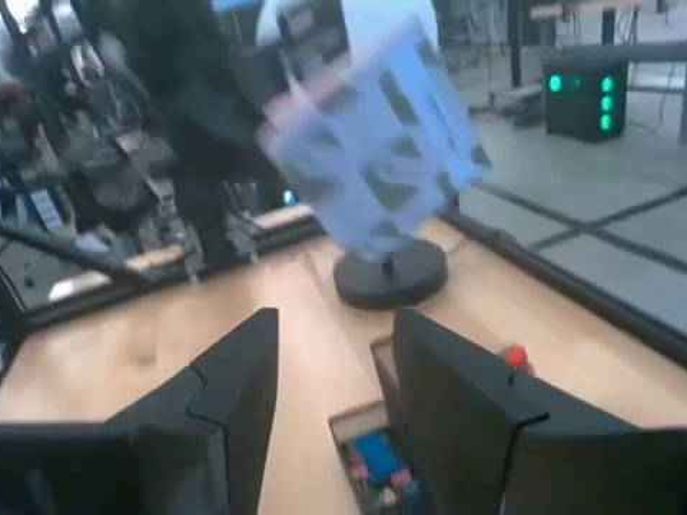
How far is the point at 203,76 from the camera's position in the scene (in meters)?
0.24

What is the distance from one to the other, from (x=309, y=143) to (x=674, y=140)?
320.5 cm

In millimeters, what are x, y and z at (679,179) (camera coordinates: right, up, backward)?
(1570, 367, -2358)

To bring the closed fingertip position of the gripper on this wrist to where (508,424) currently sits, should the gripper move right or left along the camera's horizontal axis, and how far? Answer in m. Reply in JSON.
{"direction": "right", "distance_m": 0.024}

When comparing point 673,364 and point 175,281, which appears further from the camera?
point 175,281

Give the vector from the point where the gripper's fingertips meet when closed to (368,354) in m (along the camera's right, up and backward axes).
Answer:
(0.027, -0.090, -0.418)

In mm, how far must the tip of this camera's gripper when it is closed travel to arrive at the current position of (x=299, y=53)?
231

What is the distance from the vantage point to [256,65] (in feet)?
0.82

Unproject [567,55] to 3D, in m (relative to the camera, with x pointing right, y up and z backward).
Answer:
(1.374, 1.252, -3.022)

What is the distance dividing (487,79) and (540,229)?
247.2 cm

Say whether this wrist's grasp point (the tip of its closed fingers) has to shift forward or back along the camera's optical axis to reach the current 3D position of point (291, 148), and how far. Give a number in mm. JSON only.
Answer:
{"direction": "forward", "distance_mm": 59}

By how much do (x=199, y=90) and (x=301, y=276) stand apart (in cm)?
48.2

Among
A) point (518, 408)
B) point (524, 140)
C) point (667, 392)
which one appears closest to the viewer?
point (518, 408)

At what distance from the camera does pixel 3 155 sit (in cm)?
176.8

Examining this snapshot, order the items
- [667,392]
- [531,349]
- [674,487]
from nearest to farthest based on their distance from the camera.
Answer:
1. [674,487]
2. [667,392]
3. [531,349]

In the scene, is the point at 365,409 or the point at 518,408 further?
the point at 365,409

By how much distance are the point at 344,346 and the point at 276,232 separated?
34.8 cm

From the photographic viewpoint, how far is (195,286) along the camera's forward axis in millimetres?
760

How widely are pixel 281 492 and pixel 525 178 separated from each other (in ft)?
8.76

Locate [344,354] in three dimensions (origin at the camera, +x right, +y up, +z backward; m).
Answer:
(0.000, -0.110, -0.536)

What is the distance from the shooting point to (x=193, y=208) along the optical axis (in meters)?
0.73

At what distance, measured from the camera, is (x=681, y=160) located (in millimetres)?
2516

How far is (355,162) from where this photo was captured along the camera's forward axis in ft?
0.57

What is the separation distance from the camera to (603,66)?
276.4cm

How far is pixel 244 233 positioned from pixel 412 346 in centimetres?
73.8

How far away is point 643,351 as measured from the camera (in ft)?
1.48

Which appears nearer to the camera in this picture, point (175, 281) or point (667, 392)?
point (667, 392)
